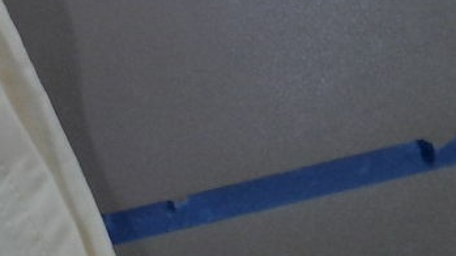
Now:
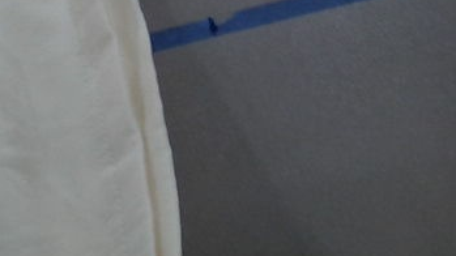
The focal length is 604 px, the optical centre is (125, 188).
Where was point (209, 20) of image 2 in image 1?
[420, 144]
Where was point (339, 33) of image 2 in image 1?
out of view
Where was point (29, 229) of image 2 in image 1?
out of view
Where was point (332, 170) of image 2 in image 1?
out of view
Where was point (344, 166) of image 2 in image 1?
out of view
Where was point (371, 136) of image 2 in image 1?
out of view
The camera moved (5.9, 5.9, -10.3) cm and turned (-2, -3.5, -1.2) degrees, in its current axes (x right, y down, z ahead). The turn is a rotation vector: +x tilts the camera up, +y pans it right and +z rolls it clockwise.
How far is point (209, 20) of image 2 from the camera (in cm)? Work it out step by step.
Same point in image 1: (420, 144)
Lens distortion: small
Corrected for the turn = (420, 144) rotated by (2, 3.5, 1.2) degrees = (469, 128)
Disparity in x = 469 - 209 = 260 px
Pixels from centre = 469 - 125 = 344 px
Depth = (focal length * move right - pixels from centre * move ahead) / disparity = (604 * 5.9 - 344 * (-10.3)) / 260 = (3563.6 - (-3543.2)) / 260 = 7106.8 / 260 = 27.3 cm
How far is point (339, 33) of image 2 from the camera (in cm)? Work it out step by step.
Same point in image 1: out of view, so can't triangulate
Estimated depth: about 25.6 cm
